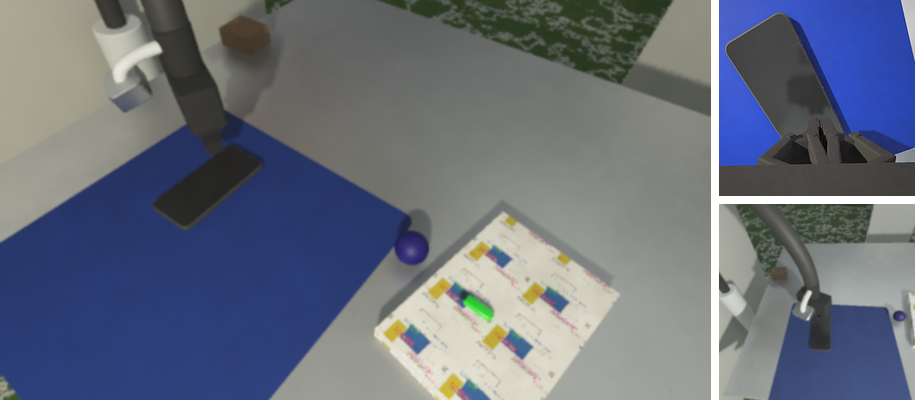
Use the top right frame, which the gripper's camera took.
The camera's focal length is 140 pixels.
The z-distance from the camera to the spot at pixel (744, 98) is 15.7cm.
Weighing the spot at pixel (802, 11) against the spot at pixel (722, 133) for camera distance, the nearer is the spot at pixel (802, 11).
Taking depth into account, the spot at pixel (744, 98) and the phone at pixel (781, 75) are 5.4cm apart.
The z-distance from the camera to the phone at pixel (781, 75) is 14.4cm.
In this image, the depth of the spot at pixel (810, 49) is roughly 14.6cm.
The spot at pixel (898, 35) sits 14.6cm from the camera.
